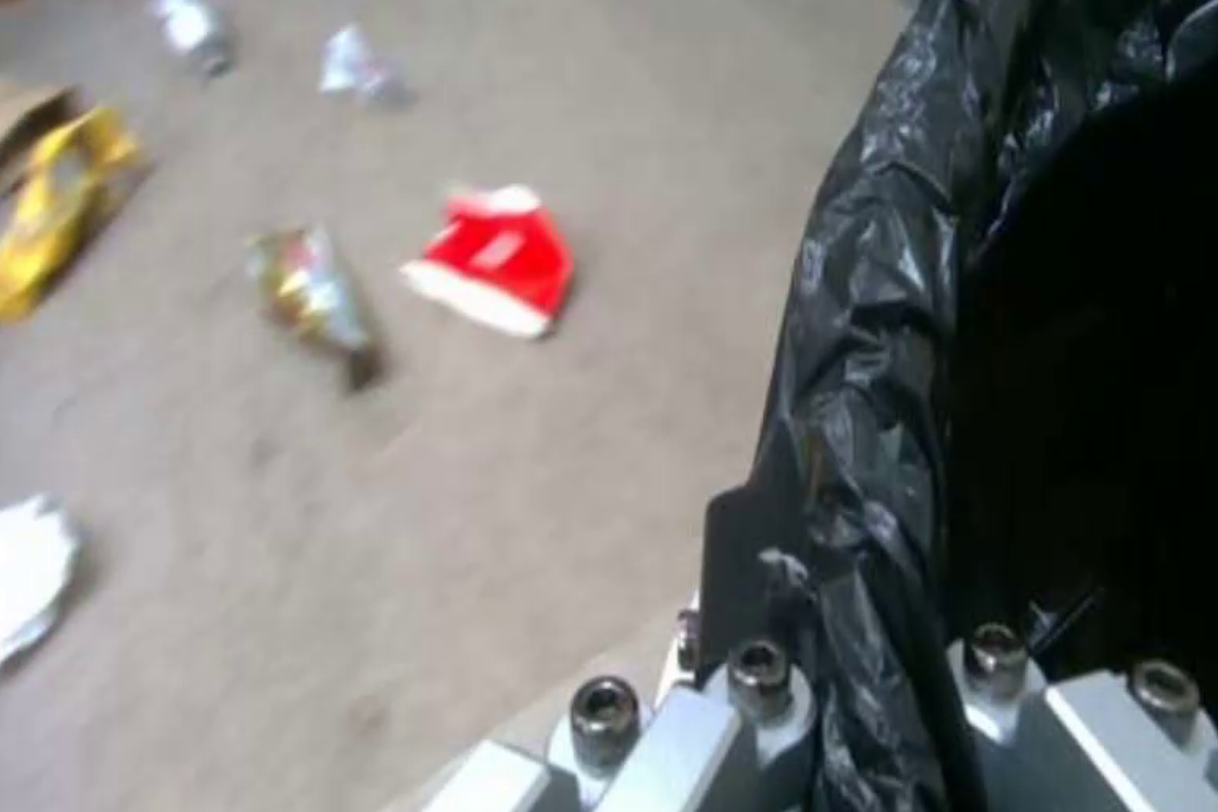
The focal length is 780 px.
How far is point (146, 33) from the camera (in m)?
1.00
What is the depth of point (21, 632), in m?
0.56
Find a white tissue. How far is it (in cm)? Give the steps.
Location: (11, 585)
Edge pixels: (24, 501), (24, 654)
Size in pixels = 654 - 501 = 153 px
Actual size: about 11.4 cm
Distance = focal length * actual size / size in pixels = 780 * 11.4 / 153 = 58.1 cm
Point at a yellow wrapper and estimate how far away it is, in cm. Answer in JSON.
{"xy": [48, 206], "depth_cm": 74.5}
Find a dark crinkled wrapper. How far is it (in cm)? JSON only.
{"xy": [305, 294], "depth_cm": 69.7}
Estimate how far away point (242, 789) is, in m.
0.49
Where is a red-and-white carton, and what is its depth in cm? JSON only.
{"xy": [493, 261], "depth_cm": 67.3}
